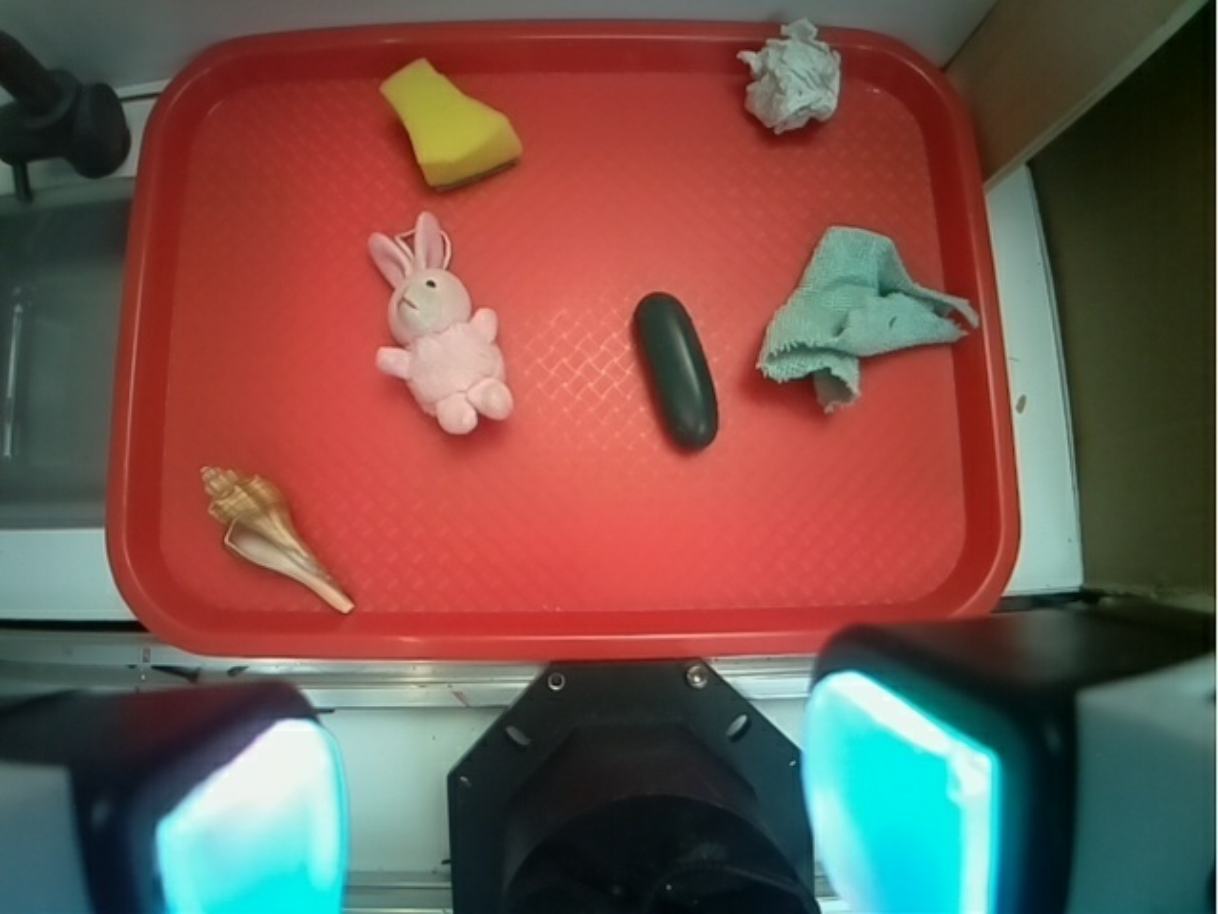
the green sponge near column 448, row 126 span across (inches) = 1.4
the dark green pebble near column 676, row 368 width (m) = 0.024
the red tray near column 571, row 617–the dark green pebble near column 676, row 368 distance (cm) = 11.5
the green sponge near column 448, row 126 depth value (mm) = 271
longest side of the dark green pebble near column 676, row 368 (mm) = 70
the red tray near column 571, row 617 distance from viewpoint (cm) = 26.9
